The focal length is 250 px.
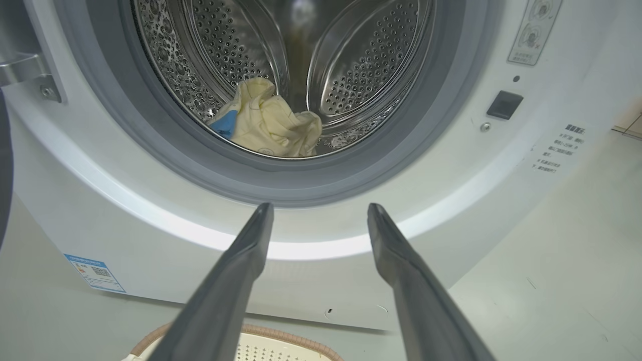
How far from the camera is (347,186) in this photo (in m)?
0.265

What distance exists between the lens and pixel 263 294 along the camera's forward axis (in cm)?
39.4

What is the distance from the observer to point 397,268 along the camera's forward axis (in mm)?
73

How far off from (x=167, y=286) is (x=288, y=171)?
0.994ft

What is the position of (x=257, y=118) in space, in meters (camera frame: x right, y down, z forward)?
(-0.094, -0.082, 0.360)

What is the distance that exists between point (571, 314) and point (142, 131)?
101.5 cm

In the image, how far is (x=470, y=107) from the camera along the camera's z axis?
205 mm

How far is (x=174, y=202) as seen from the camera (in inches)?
11.59

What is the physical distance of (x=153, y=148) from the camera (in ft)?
0.807

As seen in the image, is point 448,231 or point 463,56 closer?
point 463,56

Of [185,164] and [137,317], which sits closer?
[185,164]

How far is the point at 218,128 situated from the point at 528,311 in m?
0.830

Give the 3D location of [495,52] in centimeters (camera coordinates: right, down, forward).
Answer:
(12.9, -9.1, 17.7)

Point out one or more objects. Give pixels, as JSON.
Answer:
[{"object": "metal hinge", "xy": [25, 75]}]

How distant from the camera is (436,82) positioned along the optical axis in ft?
0.644

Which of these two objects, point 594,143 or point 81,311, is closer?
point 594,143

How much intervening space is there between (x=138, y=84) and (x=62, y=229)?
0.836 feet

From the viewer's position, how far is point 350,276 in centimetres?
34.5
